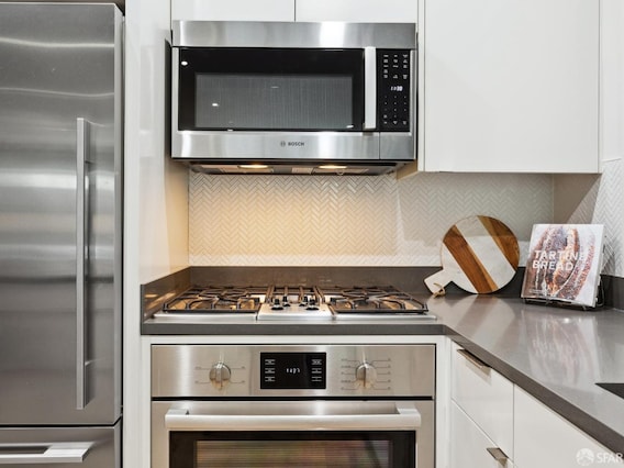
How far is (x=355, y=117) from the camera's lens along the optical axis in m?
1.75

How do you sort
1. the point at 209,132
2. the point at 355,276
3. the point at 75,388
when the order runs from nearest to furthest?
the point at 75,388 → the point at 209,132 → the point at 355,276

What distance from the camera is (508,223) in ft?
7.06

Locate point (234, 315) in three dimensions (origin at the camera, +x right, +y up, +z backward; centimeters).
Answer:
(-22, -23, -154)

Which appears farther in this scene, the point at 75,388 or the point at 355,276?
the point at 355,276

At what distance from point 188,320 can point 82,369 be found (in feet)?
1.00

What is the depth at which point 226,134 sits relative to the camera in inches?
68.0

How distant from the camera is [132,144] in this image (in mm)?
1435

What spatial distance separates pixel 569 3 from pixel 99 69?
4.88ft

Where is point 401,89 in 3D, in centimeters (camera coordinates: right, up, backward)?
(29, 46, -174)

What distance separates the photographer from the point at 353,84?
1.75 metres

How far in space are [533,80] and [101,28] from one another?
134 centimetres

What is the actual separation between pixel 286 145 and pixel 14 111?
78 cm

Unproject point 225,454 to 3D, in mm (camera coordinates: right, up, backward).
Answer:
(-238, -608, -1481)

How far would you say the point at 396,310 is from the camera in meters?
1.59

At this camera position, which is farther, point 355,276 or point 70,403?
point 355,276

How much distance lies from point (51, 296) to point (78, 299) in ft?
0.33

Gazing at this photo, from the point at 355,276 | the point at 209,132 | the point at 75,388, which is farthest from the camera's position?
the point at 355,276

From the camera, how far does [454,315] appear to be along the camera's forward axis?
1650mm

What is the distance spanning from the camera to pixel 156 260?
1623 millimetres

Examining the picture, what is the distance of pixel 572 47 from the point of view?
1.79 meters

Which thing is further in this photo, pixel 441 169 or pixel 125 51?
pixel 441 169

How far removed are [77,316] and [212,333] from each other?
1.16ft
